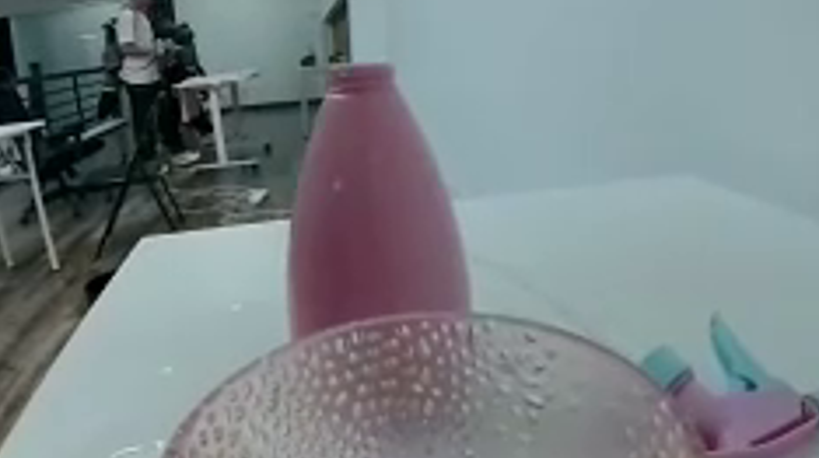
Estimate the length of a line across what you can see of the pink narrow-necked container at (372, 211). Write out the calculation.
Real size ≈ 5.7 cm
Opposite edges: (295, 205), (441, 185)
Size in the image = √((441 − 295)² + (205 − 185)²) = 147 px
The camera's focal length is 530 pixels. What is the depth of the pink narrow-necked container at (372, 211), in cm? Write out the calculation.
Distance from the camera = focal length × real size / size in the image = 530 × 5.7 / 147 = 20.6 cm
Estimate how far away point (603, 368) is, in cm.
8.2
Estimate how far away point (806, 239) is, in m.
0.387
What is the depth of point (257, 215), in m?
3.154
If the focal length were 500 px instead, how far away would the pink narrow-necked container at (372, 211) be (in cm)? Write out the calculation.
Distance from the camera = focal length × real size / size in the image = 500 × 5.7 / 147 = 19.4 cm
